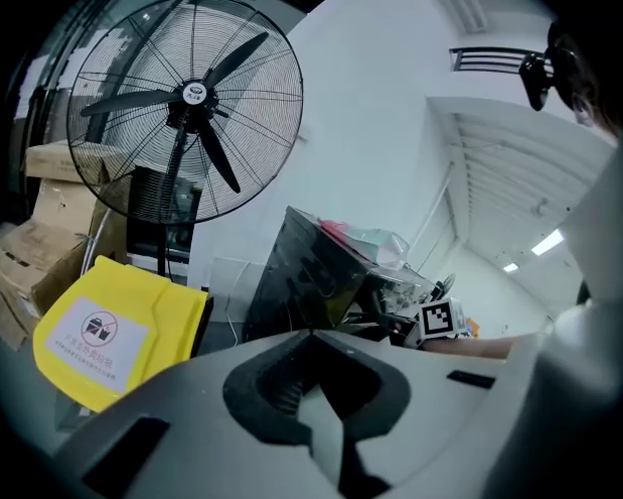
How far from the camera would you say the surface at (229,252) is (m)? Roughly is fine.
I'd estimate 0.86 m.
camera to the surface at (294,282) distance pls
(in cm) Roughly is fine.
Maybe 45 cm.
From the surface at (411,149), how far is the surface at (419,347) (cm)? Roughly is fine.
Best guess: 157 cm.
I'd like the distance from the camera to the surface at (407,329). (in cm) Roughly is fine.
It's 26 cm away.
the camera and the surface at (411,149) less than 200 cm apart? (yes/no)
Yes
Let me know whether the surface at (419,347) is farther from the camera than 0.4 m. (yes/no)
No
